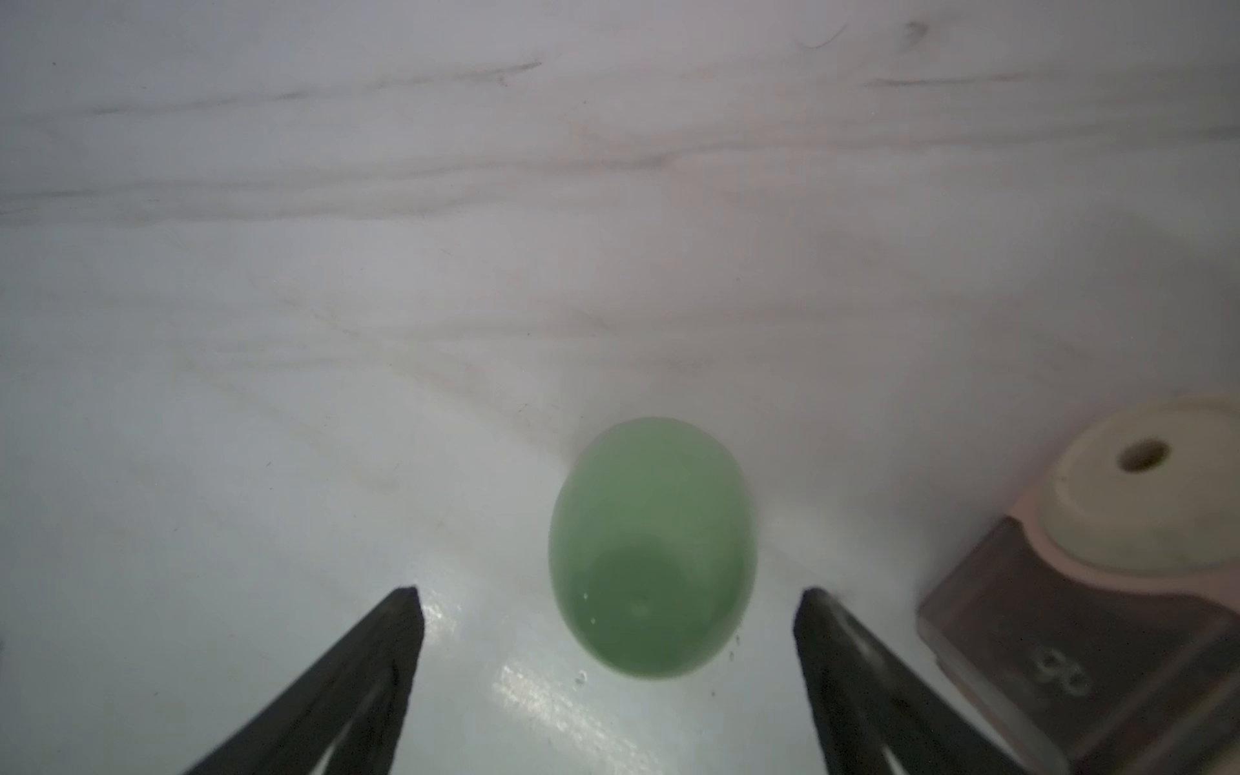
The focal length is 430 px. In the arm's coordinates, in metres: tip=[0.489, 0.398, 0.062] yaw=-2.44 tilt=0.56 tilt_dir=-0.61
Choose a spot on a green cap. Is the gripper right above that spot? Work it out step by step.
Green cap: pixel (651, 536)
Going straight down, the gripper lands at: (608, 619)
Offset right in the image ≈ 0.010 m
Offset up in the image ≈ 0.019 m
Image right, in the arm's axes = (cos(yaw), sin(yaw)) = (cos(-2.44), sin(-2.44)) = (-0.764, -0.645)
Image up, in the arm's axes = (-sin(yaw), cos(yaw)) = (0.645, -0.764)
Move = offset right × image right + offset up × image up = 0.010 × (-0.764, -0.645) + 0.019 × (0.645, -0.764) = (0.005, -0.021) m
Goal = tip + move = (0.489, 0.398) + (0.005, -0.021) = (0.494, 0.377) m
Length of the move = √(0.005² + (-0.021)²) = 0.022 m
Lined up (within 0.02 m)? 0.022 ≥ 0.02, so no
